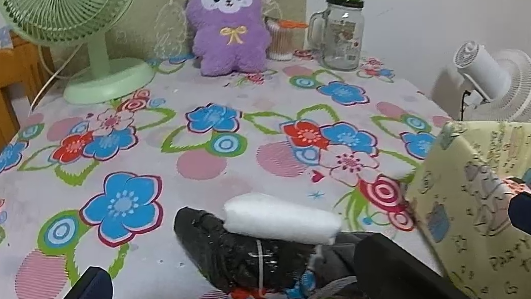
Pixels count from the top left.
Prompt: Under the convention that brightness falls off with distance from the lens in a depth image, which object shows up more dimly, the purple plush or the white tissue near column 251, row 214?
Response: the purple plush

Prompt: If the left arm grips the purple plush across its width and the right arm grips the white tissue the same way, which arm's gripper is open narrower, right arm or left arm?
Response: right arm

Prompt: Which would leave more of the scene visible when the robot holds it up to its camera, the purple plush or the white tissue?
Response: the white tissue

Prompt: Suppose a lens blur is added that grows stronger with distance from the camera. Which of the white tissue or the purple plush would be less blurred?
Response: the white tissue

